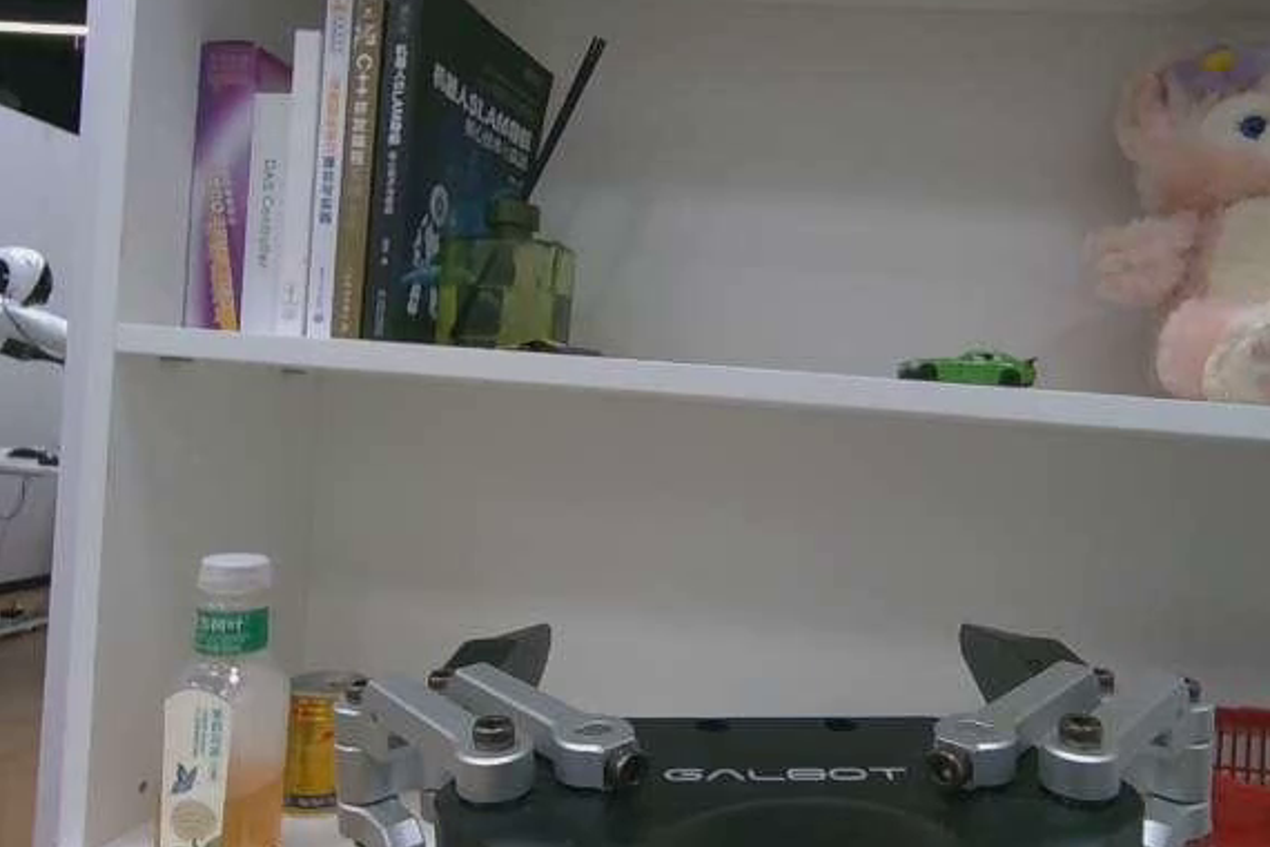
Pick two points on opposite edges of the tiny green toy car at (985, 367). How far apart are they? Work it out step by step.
Physical size ≈ 7.7 cm
Opposite edges: (906, 361), (1034, 371)
Size in pixels = √((1034 − 906)² + (371 − 361)²) = 128 px
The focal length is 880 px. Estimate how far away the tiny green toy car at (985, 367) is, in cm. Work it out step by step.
Depth = focal length × physical size / size in pixels = 880 × 7.7 / 128 = 52.9 cm
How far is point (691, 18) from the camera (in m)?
0.74
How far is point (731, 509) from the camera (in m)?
0.75
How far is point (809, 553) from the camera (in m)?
0.74
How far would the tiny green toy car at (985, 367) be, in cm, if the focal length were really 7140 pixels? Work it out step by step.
Depth = focal length × physical size / size in pixels = 7140 × 7.7 / 128 = 429.5 cm
